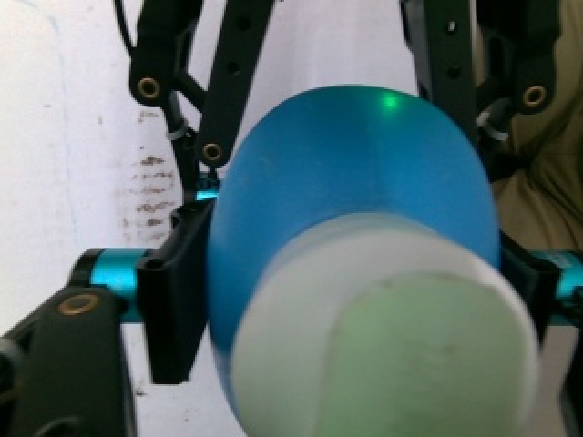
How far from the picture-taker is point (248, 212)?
0.07 metres

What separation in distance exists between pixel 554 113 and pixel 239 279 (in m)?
0.46

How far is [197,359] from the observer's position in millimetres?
305

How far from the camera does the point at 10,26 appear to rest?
28.3 centimetres

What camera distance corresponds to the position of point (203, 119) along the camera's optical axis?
108 mm

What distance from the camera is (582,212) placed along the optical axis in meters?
0.40

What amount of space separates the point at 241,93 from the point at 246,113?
0.619 ft

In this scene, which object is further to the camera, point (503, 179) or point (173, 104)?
point (503, 179)

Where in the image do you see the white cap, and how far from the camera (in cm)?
(379, 346), 5.5 cm

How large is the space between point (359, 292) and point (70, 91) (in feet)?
1.01

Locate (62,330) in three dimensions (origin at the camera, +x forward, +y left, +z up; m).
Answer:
(0.064, 0.037, -0.018)

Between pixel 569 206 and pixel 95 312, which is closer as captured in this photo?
pixel 95 312

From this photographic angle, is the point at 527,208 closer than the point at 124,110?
No

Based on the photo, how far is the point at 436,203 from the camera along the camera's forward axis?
0.07 m

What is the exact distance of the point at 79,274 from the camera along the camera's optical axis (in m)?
0.08

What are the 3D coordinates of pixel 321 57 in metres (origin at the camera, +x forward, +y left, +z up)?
(0.287, -0.022, 0.117)

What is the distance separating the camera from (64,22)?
28.3 centimetres
